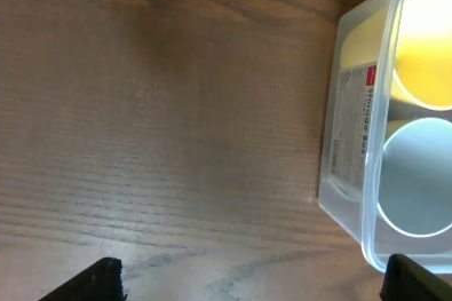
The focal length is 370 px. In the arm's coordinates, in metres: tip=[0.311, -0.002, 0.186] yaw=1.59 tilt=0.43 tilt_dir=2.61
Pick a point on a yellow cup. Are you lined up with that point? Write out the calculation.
Yellow cup: pixel (444, 52)
Spot straight below the gripper: (187, 169)
Offset right in the picture ≈ 0.169 m
Offset up in the picture ≈ 0.088 m
Picture right, in the arm's axes = (cos(yaw), sin(yaw)) = (cos(1.59), sin(1.59)) = (-0.019, 1.000)
Picture up, in the arm's axes = (-sin(yaw), cos(yaw)) = (-1.000, -0.019)
Move = offset right · picture right + offset up · picture up = 0.169 · (-0.019, 1.000) + 0.088 · (-1.000, -0.019) = (-0.091, 0.167) m
New position = tip + move = (0.311, -0.002) + (-0.091, 0.167) = (0.220, 0.165) m
Length of the move = √((-0.091)² + 0.167²) = 0.190 m
Lined up (within 0.02 m)? 0.190 ≥ 0.02, so no
